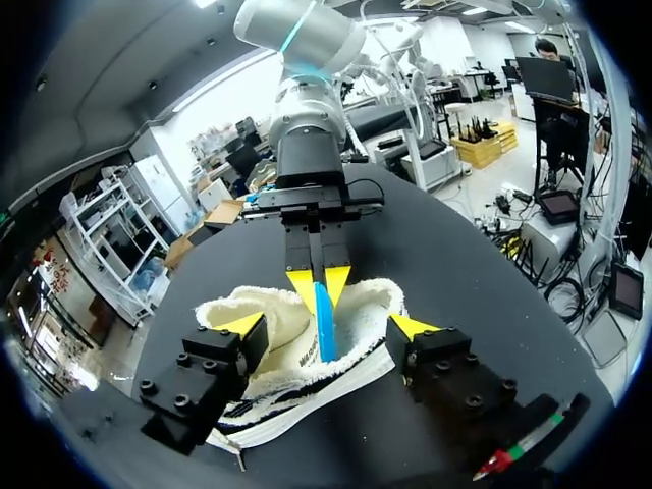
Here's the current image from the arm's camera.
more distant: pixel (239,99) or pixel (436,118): pixel (239,99)
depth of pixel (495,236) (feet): 3.3
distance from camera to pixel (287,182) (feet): 0.6
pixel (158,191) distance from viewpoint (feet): 9.9
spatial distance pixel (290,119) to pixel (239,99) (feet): 15.8
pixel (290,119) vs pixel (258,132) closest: pixel (290,119)
